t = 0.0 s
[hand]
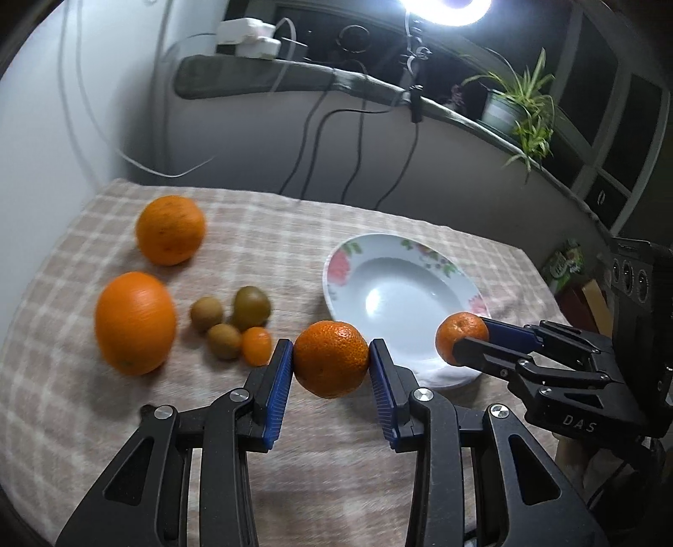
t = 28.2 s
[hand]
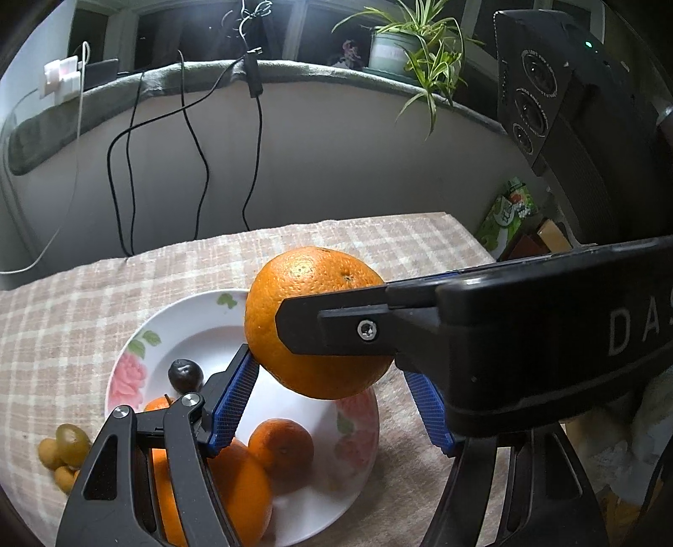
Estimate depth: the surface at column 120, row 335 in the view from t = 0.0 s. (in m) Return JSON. {"answer_m": 0.111}
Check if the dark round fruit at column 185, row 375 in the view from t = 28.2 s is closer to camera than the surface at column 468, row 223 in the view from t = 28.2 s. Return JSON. {"answer": true}
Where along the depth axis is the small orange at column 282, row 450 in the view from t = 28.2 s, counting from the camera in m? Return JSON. {"answer_m": 0.113}
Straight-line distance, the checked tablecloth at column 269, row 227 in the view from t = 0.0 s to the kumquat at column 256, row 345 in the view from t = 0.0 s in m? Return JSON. {"answer_m": 0.165}
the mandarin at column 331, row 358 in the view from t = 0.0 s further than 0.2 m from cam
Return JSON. {"answer": false}
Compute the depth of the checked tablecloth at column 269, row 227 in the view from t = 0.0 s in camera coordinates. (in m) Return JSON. {"answer_m": 0.295}
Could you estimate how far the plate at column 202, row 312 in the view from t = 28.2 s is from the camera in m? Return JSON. {"answer_m": 0.174}
